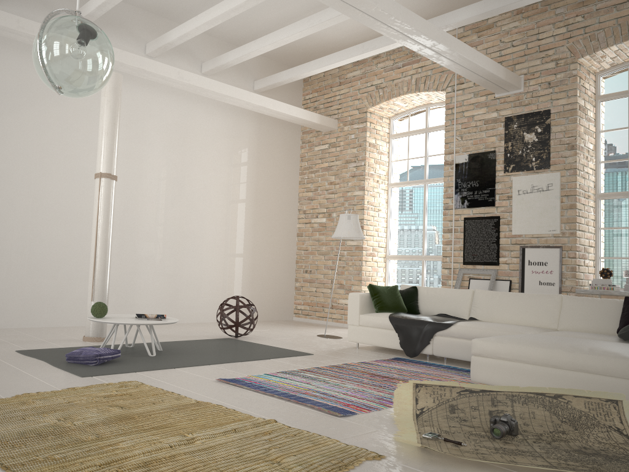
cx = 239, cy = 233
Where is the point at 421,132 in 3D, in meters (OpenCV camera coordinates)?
(3.09, -1.71, 9.30)

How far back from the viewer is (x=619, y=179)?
7.05 meters

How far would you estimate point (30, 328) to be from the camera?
23.2 feet

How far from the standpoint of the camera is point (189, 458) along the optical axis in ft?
8.21

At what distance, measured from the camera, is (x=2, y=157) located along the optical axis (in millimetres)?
6993

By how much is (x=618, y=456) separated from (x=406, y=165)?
23.3 ft

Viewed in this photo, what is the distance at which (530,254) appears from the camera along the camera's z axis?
713 cm

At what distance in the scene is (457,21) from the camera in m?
6.84

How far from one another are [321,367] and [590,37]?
5400mm

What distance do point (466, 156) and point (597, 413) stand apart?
5.25 meters

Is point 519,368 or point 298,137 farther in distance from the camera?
point 298,137

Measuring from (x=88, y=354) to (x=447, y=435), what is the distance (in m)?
2.89

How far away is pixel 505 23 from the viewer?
7635mm

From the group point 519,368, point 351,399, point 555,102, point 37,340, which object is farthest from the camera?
point 555,102

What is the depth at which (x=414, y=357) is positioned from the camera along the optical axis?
239 inches

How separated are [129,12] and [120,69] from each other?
4.57 ft

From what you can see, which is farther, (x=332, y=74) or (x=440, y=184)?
(x=332, y=74)

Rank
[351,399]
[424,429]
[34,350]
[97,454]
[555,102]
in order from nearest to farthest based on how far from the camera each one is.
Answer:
[97,454]
[424,429]
[351,399]
[34,350]
[555,102]

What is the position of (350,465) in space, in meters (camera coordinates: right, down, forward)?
(0.51, 1.06, 2.51)

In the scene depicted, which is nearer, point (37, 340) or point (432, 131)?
point (37, 340)

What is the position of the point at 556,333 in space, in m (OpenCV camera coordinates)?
(2.92, 0.92, 5.03)

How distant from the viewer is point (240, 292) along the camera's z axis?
948cm

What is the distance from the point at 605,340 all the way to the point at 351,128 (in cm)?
576
